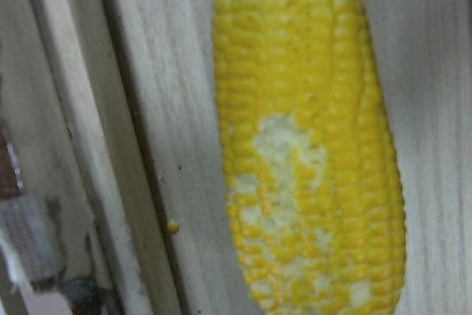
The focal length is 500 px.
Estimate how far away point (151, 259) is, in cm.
16.7
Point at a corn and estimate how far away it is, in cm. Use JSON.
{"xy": [313, 178], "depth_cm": 11.5}
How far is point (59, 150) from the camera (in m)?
0.128
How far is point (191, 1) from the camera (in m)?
0.170
